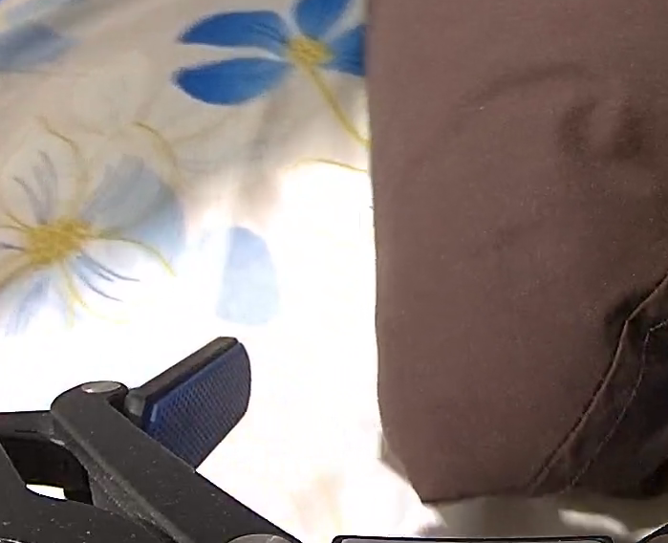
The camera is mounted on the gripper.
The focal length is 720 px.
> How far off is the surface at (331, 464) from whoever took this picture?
19.1 centimeters
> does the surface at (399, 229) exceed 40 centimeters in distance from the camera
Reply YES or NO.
NO
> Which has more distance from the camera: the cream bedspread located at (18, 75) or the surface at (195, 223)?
the cream bedspread located at (18, 75)
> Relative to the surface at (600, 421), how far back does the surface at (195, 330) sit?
8.9 centimeters
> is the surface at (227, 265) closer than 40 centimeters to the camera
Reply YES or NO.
YES
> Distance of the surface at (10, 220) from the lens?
24.4 centimeters
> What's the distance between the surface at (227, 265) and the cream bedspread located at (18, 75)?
14.9 centimeters
